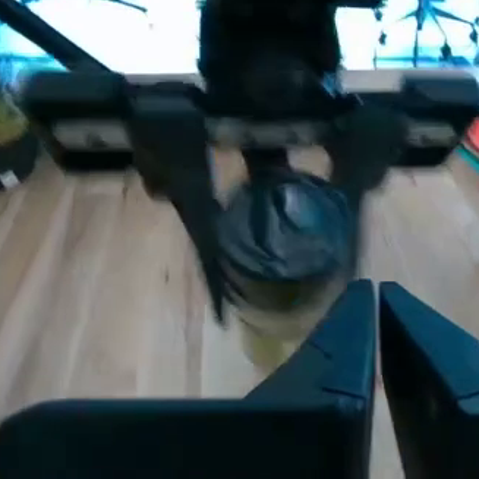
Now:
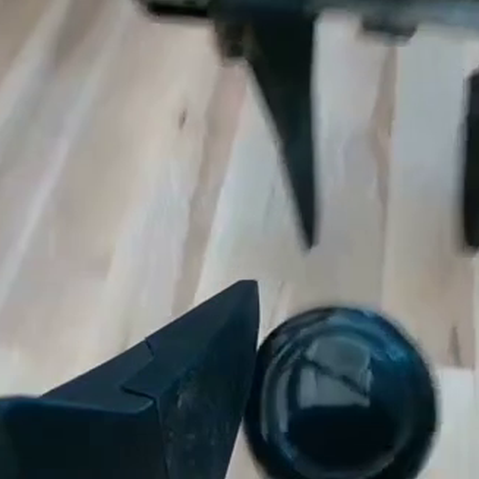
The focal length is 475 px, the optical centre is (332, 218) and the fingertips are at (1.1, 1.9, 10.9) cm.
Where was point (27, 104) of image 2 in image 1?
[49, 287]
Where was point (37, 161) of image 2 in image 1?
[66, 321]
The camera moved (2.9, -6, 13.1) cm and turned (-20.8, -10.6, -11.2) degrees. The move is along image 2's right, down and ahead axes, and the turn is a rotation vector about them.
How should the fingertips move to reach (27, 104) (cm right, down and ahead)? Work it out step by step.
Same point in image 1: (49, 287)
Lens distortion: small
With the camera's turn undone = (49, 287) rotated by (20.8, 10.6, 11.2) degrees = (160, 69)
Disparity in x = 160 − 27 = 133 px
Pixels from centre = 160 − 332 = -172 px
Depth = (focal length × move right − pixels from centre × move ahead) / disparity = (475 × 2.9 − (-172) × 13.1) / 133 = (1377.5 − (-2253.2)) / 133 = 3630.7 / 133 = 27.3 cm
Right of the camera ≈ -17.8 cm
Down from the camera ≈ -6.6 cm
Offset = (right, down, depth) − fingertips = (-17.8, -6.6, 27.3) − (1.1, 1.9, 10.9) = (-18.9, -8.5, 16.4) cm
Between the fingers? no
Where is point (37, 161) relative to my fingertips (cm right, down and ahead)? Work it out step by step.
Same point in image 1: (66, 321)
Lens distortion: small
With the camera's turn undone = (66, 321) rotated by (20.8, 10.6, 11.2) degrees = (173, 104)
Disparity in x = 173 − 37 = 136 px
Pixels from centre = 173 − 332 = -159 px
Depth = (focal length × move right − pixels from centre × move ahead) / disparity = (475 × 2.9 − (-159) × 13.1) / 136 = (1377.5 − (-2082.9)) / 136 = 3460.4 / 136 = 25.4 cm
Right of the camera ≈ -16.0 cm
Down from the camera ≈ -3.1 cm
Offset = (right, down, depth) − fingertips = (-16.0, -3.1, 25.4) − (1.1, 1.9, 10.9) = (-17.1, -5.0, 14.5) cm
Between the fingers? no
